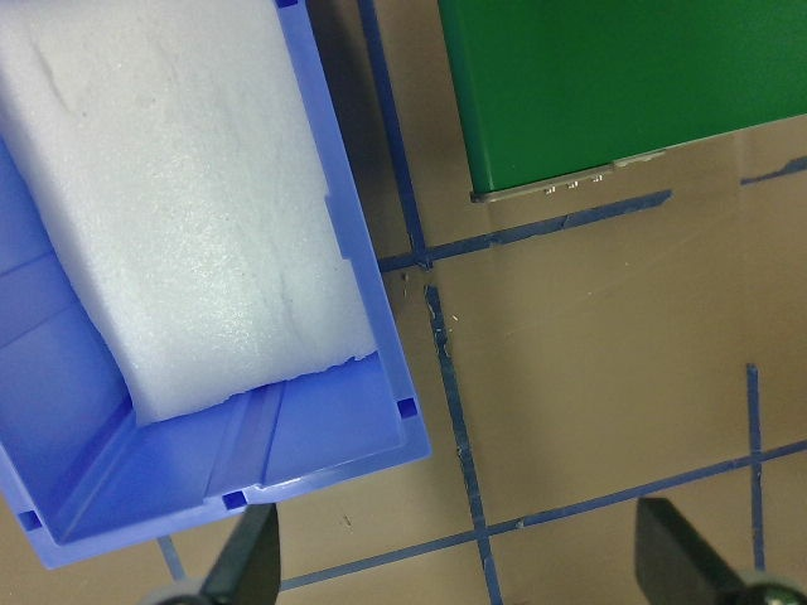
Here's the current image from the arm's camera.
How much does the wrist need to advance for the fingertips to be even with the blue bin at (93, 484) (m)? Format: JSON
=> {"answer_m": 0.158}
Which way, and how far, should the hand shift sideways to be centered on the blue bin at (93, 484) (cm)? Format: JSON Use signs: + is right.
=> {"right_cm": -18.6}
